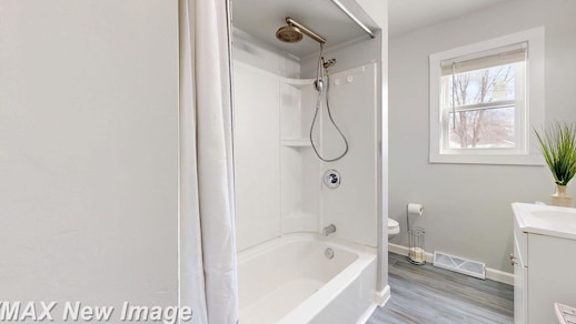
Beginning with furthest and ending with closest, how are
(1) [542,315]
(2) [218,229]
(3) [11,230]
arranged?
(1) [542,315], (2) [218,229], (3) [11,230]

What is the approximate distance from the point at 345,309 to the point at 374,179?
881mm

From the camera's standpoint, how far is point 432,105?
234cm

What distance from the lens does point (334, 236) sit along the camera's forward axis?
6.76 ft

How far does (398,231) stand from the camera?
233cm

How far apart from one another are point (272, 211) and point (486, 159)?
1.93 metres

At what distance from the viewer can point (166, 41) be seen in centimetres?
40

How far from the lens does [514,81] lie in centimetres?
203

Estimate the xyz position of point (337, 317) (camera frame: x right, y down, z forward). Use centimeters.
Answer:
(27, 88, 138)

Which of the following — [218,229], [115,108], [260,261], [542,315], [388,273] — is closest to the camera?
[115,108]

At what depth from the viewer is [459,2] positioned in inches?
77.9

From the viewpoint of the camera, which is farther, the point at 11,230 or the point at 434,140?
the point at 434,140

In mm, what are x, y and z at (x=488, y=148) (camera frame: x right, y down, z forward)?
(1803, -132, 2167)

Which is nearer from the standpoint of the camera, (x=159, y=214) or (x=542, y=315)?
(x=159, y=214)

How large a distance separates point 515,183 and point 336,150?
1498mm

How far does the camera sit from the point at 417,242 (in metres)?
2.51

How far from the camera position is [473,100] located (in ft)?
7.29

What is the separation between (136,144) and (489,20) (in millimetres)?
2869

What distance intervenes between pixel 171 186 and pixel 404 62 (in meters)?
2.75

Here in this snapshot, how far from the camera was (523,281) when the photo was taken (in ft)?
3.74

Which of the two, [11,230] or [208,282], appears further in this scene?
[208,282]

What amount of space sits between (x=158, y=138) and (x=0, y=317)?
28 cm

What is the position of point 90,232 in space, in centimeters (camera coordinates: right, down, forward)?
(-28, 10, 33)
